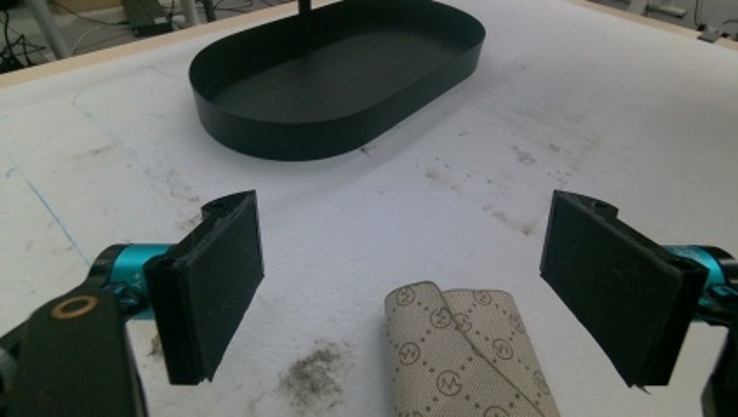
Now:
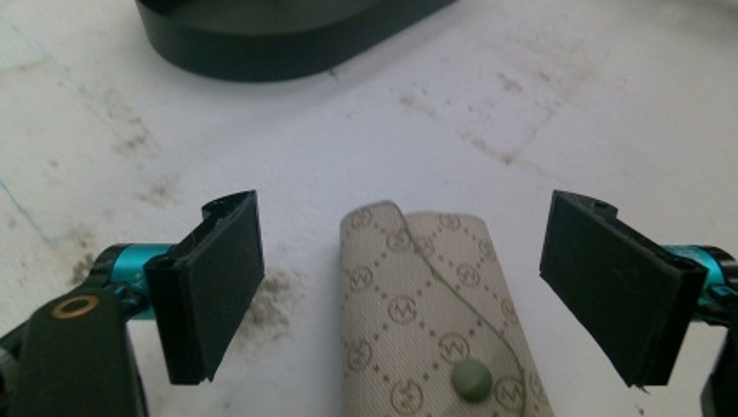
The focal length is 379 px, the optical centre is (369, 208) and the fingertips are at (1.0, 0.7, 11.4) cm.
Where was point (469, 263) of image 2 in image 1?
[502, 336]
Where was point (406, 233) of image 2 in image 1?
[446, 311]
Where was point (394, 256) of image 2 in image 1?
[437, 332]
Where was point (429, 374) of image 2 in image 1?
out of view
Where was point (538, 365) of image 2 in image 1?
out of view
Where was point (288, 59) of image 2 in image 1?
[326, 141]
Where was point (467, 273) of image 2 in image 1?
[501, 347]
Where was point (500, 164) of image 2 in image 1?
[520, 235]
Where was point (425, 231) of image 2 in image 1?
[462, 308]
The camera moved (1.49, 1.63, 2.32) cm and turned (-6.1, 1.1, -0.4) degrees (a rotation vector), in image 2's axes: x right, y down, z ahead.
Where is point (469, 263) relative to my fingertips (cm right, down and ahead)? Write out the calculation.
Match in image 1: (502, 336)
Lens distortion: small
Corrected for the turn = (502, 336) rotated by (6.1, -1.1, 0.4) degrees = (489, 293)
Shift in y = 293 - 263 = 30 px
Pixels from centre = 293 - 208 = 85 px
Depth = (focal length * move down - pixels from centre * move ahead) / shift = (379 * 1.63 - 85 * 2.32) / 30 = (617.77 - 197.2) / 30 = 420.57 / 30 = 14.0 cm
Right of the camera = (x - centre x) * depth / focal length = (469 - 369) * 14.0 / 379 = 3.7 cm
Down from the camera = (y - centre y) * depth / focal length = (263 - 208) * 14.0 / 379 = 2.0 cm
From the fingertips = (right, down, depth) - fingertips = (3.7, 2.0, 14.0) - (1.0, 0.7, 11.4) = (2.7, 1.3, 2.6) cm
Between the fingers? no
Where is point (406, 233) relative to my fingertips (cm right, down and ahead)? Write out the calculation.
Match in image 1: (446, 311)
Lens distortion: small
Corrected for the turn = (446, 311) rotated by (6.1, -1.1, 0.4) degrees = (436, 269)
Shift in y = 269 - 233 = 36 px
Pixels from centre = 269 - 208 = 61 px
Depth = (focal length * move down - pixels from centre * move ahead) / shift = (379 * 1.63 - 61 * 2.32) / 36 = (617.77 - 141.52) / 36 = 476.25 / 36 = 13.2 cm
Right of the camera = (x - centre x) * depth / focal length = (406 - 369) * 13.2 / 379 = 1.3 cm
Down from the camera = (y - centre y) * depth / focal length = (233 - 208) * 13.2 / 379 = 0.9 cm
From the fingertips = (right, down, depth) - fingertips = (1.3, 0.9, 13.2) - (1.0, 0.7, 11.4) = (0.3, 0.2, 1.8) cm
Between the fingers? no
